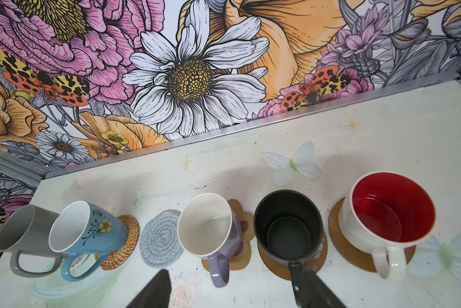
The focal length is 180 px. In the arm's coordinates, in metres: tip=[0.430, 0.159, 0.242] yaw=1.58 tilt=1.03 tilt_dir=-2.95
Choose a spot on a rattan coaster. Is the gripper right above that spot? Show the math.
Rattan coaster: at (132, 239)
Spot straight below the gripper: (275, 287)
Error right in the image ≈ -0.292 m
Error up in the image ≈ 0.088 m
Image right, in the arm's axes = (cos(yaw), sin(yaw)) = (cos(1.58), sin(1.58)) = (-0.009, 1.000)
Image up, in the arm's axes = (-sin(yaw), cos(yaw)) = (-1.000, -0.009)
Move = error right × image right + error up × image up = -0.292 × (-0.009, 1.000) + 0.088 × (-1.000, -0.009) = (-0.085, -0.293) m
Goal = tip + move = (0.430, 0.159) + (-0.085, -0.293) = (0.345, -0.134) m
Distance to move = √((-0.085)² + (-0.293)²) = 0.305 m
Lined up (within 0.02 m)? 0.305 ≥ 0.02, so no
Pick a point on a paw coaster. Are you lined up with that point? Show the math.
Paw coaster: at (242, 256)
Spot straight below the gripper: (275, 287)
Error right in the image ≈ -0.050 m
Error up in the image ≈ 0.043 m
Image right, in the arm's axes = (cos(yaw), sin(yaw)) = (cos(1.58), sin(1.58)) = (-0.009, 1.000)
Image up, in the arm's axes = (-sin(yaw), cos(yaw)) = (-1.000, -0.009)
Move = error right × image right + error up × image up = -0.050 × (-0.009, 1.000) + 0.043 × (-1.000, -0.009) = (-0.043, -0.050) m
Goal = tip + move = (0.430, 0.159) + (-0.043, -0.050) = (0.387, 0.109) m
Distance to move = √((-0.043)² + (-0.050)²) = 0.066 m
Lined up (within 0.02 m)? 0.066 ≥ 0.02, so no
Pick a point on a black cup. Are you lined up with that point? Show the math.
Black cup: at (287, 224)
Spot straight below the gripper: (275, 287)
Error right in the image ≈ 0.032 m
Error up in the image ≈ 0.084 m
Image right, in the arm's axes = (cos(yaw), sin(yaw)) = (cos(1.58), sin(1.58)) = (-0.009, 1.000)
Image up, in the arm's axes = (-sin(yaw), cos(yaw)) = (-1.000, -0.009)
Move = error right × image right + error up × image up = 0.032 × (-0.009, 1.000) + 0.084 × (-1.000, -0.009) = (-0.084, 0.031) m
Goal = tip + move = (0.430, 0.159) + (-0.084, 0.031) = (0.346, 0.190) m
Distance to move = √((-0.084)² + 0.031²) = 0.090 m
Lined up (within 0.02 m)? 0.090 ≥ 0.02, so no
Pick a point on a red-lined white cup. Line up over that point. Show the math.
Red-lined white cup: at (390, 210)
Spot straight below the gripper: (275, 287)
Error right in the image ≈ 0.182 m
Error up in the image ≈ 0.089 m
Image right, in the arm's axes = (cos(yaw), sin(yaw)) = (cos(1.58), sin(1.58)) = (-0.009, 1.000)
Image up, in the arm's axes = (-sin(yaw), cos(yaw)) = (-1.000, -0.009)
Move = error right × image right + error up × image up = 0.182 × (-0.009, 1.000) + 0.089 × (-1.000, -0.009) = (-0.091, 0.181) m
Goal = tip + move = (0.430, 0.159) + (-0.091, 0.181) = (0.339, 0.340) m
Distance to move = √((-0.091)² + 0.181²) = 0.203 m
Lined up already (within 0.02 m)? 0.203 ≥ 0.02, so no
